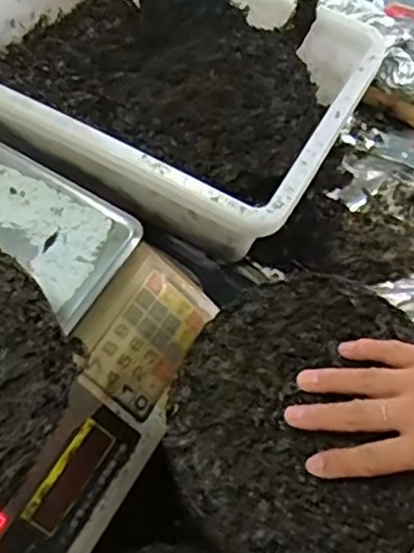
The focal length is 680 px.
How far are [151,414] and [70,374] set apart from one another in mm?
153

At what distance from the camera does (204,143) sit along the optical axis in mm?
635

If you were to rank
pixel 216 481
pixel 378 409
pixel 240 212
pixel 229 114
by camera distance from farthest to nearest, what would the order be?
pixel 229 114 > pixel 240 212 > pixel 216 481 > pixel 378 409

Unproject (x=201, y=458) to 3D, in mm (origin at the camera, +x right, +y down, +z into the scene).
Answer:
(-4, 126, 482)

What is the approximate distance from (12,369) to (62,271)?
0.12m

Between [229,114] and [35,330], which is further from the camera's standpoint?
[229,114]

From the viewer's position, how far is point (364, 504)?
1.472 feet

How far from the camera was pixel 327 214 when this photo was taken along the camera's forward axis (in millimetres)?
678

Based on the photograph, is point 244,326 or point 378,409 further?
point 244,326

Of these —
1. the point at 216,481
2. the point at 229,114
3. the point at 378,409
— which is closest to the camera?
the point at 378,409

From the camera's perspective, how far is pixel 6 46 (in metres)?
0.68

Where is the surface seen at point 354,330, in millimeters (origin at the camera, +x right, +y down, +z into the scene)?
(107, 39, 494)

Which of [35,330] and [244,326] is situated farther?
[244,326]

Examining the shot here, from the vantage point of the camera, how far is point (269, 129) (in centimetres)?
63.5

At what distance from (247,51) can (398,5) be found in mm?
266

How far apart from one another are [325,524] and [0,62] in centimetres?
52.0

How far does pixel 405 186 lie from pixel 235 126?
20.7 cm

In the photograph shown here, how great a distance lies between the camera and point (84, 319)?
21.16 inches

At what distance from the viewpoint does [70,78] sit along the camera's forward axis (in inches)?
26.92

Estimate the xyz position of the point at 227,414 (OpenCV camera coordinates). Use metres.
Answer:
(0.015, 0.098, 0.492)

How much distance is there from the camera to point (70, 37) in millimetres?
724

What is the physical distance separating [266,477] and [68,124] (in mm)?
324

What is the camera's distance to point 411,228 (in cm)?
67.8
